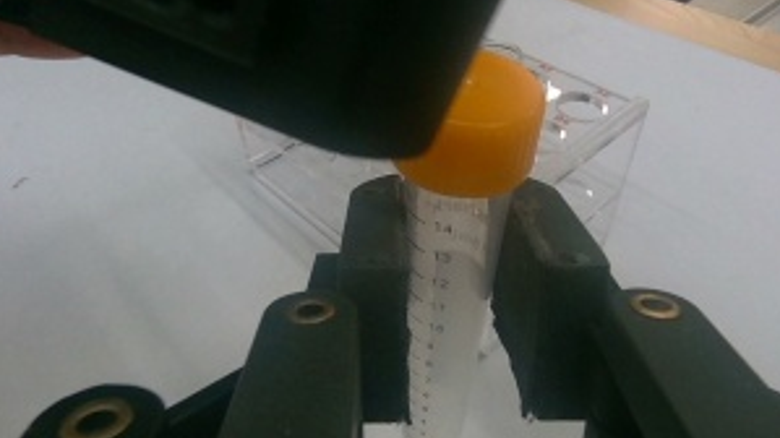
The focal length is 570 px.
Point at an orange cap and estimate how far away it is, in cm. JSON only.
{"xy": [481, 123], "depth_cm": 6.1}
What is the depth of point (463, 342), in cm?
9.6
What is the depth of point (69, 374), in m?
0.202
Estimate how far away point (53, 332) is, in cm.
21.5
